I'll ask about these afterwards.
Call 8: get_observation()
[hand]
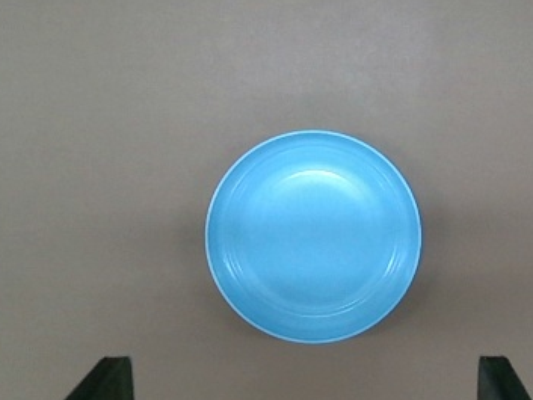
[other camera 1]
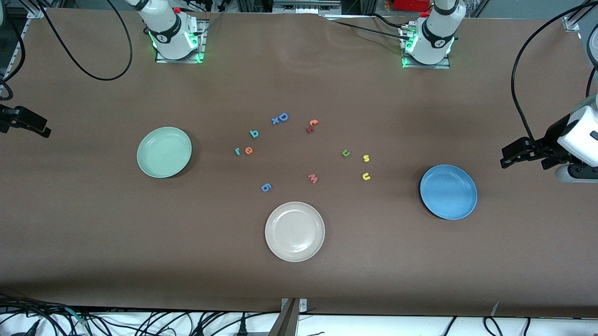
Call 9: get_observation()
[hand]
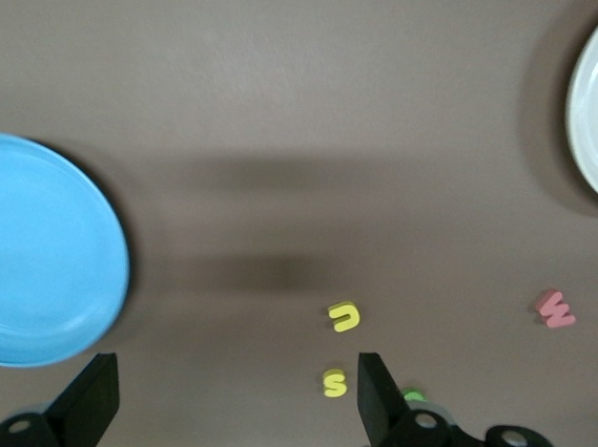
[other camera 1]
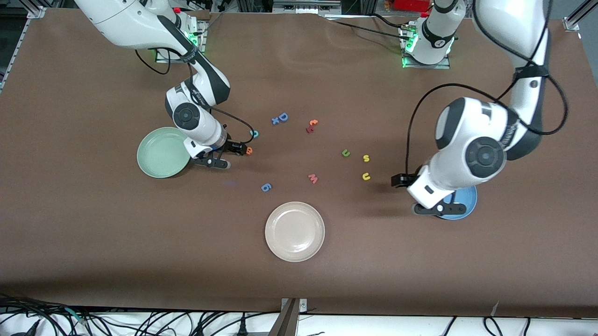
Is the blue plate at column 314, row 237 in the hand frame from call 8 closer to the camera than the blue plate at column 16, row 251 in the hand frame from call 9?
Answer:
nope
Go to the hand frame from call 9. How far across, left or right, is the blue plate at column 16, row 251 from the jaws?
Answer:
left: 0.202 meters
